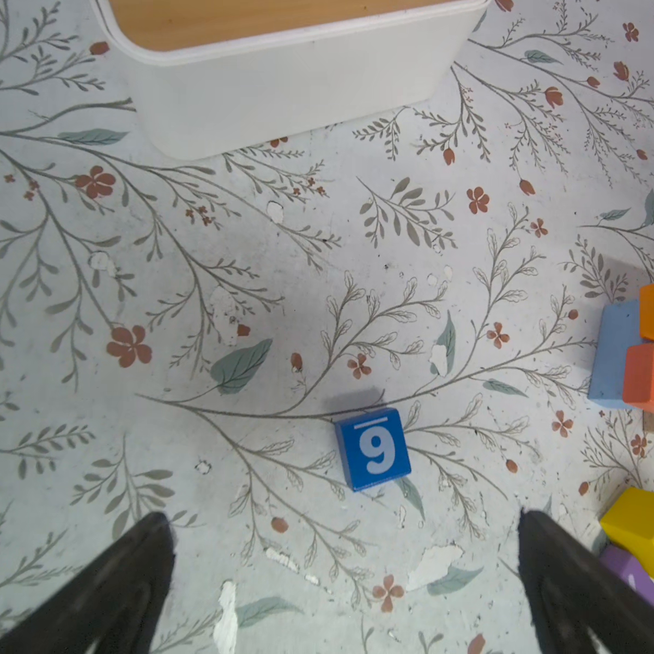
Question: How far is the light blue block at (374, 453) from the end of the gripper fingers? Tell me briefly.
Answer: I'd put it at 3.1 inches.

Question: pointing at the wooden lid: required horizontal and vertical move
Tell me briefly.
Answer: Just 2.6 inches left and 4.7 inches up.

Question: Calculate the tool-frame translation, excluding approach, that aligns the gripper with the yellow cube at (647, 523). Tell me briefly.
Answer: You'd move 6.3 inches right and 3.5 inches down.

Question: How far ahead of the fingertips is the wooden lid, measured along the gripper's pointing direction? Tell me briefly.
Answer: The wooden lid is 4.2 inches ahead.

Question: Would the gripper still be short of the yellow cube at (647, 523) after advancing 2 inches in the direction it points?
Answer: Yes

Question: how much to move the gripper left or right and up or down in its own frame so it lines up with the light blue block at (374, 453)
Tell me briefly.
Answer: Move the gripper 0.5 inches right and 1.6 inches down.

